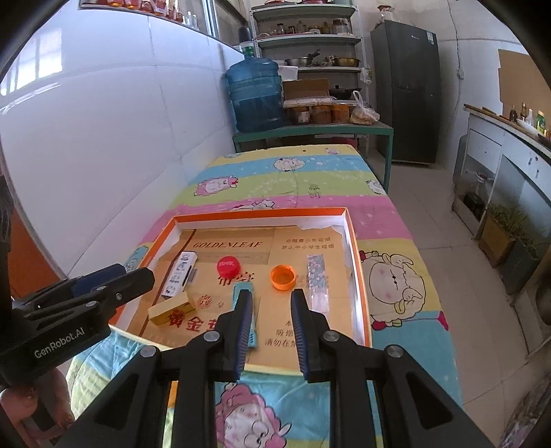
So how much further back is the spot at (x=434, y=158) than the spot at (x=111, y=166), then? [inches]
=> about 51.0 in
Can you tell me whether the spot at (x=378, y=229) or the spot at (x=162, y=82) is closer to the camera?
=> the spot at (x=378, y=229)
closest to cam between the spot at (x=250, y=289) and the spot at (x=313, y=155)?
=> the spot at (x=250, y=289)
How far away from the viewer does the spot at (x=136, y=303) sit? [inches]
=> about 9.8 in
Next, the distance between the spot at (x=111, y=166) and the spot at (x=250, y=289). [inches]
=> about 13.7 in
